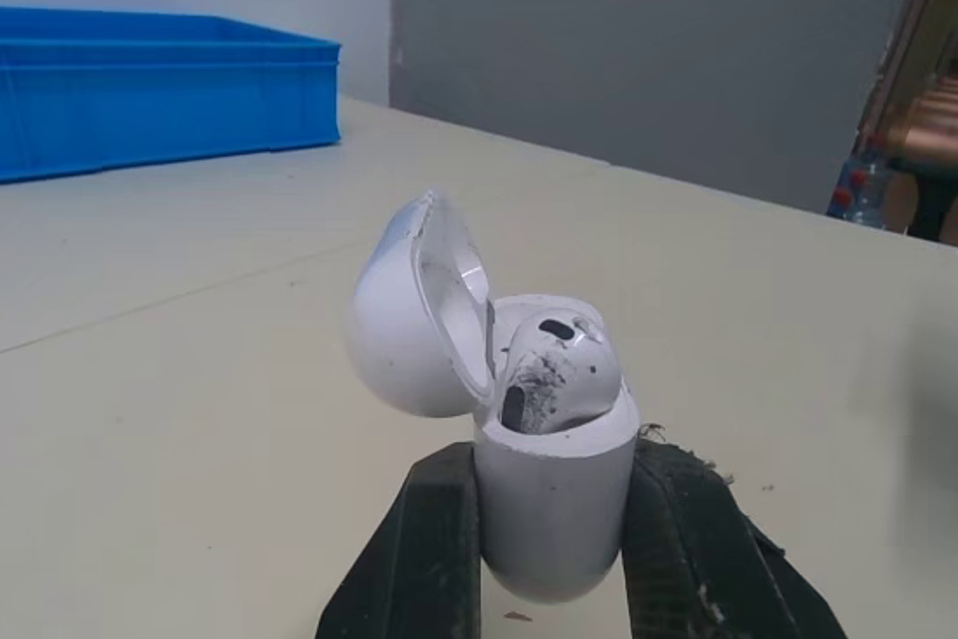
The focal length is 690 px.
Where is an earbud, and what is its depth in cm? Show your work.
Position in the image: (559, 382)
Endpoints: (559, 309), (559, 430)
Size in the image = 430 − 309 = 121 px
Real size ≈ 1.4 cm
Distance = focal length × real size ÷ size in the image = 690 × 1.4 ÷ 121 = 8.0 cm
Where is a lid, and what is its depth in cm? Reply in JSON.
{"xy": [420, 312], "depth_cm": 7.0}
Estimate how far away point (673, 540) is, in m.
0.068
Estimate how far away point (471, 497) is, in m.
0.076
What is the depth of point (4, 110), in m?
0.407
